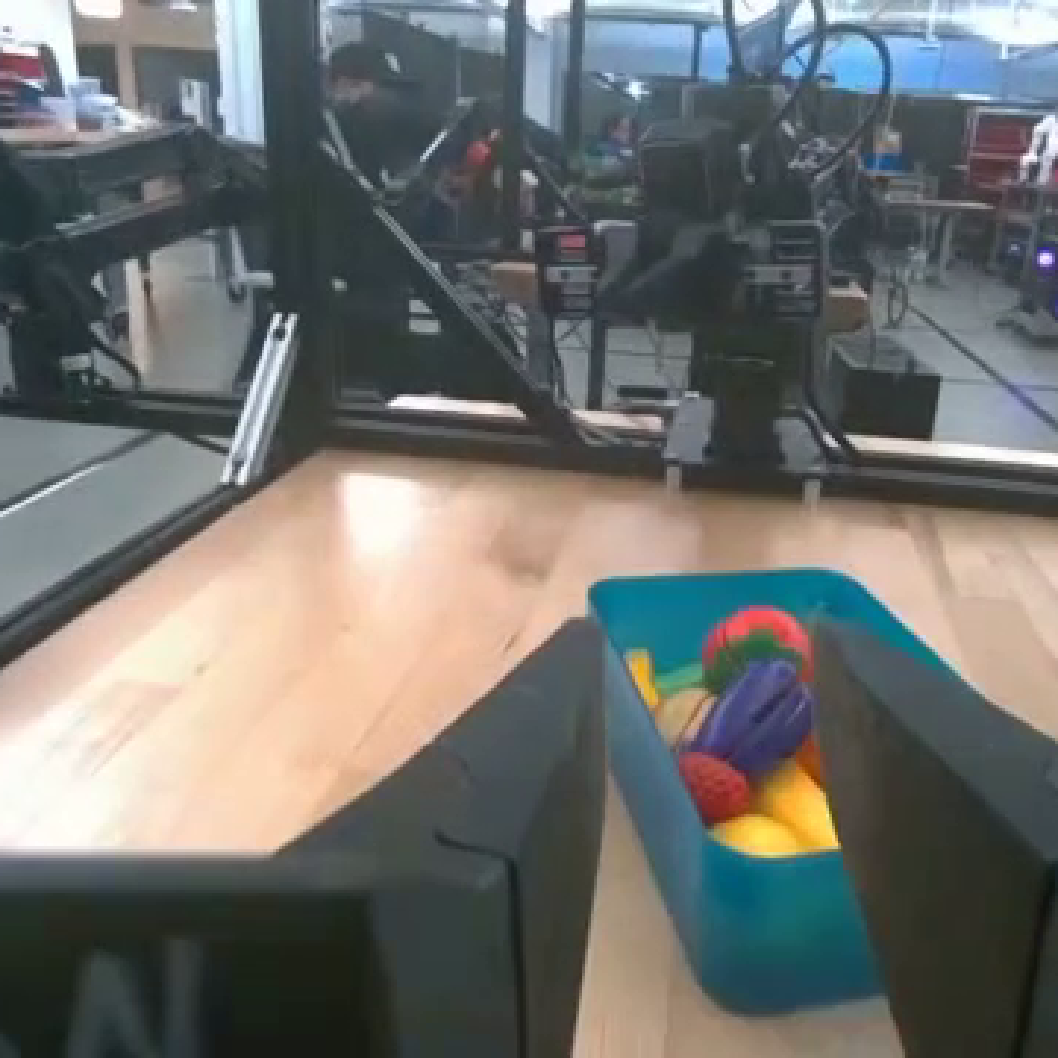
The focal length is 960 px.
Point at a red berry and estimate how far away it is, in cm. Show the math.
Position in the image: (715, 783)
Edges: (704, 752), (730, 818)
Span in pixels = √((730 − 704)² + (818 − 752)²) = 71 px
Actual span ≈ 2.4 cm
Distance from the camera = focal length × actual span / span in pixels = 960 × 2.4 / 71 = 32.5 cm
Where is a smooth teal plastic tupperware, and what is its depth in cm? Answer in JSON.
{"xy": [768, 921], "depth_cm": 27.6}
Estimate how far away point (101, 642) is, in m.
0.497
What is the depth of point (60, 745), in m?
0.413
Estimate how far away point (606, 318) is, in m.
0.581
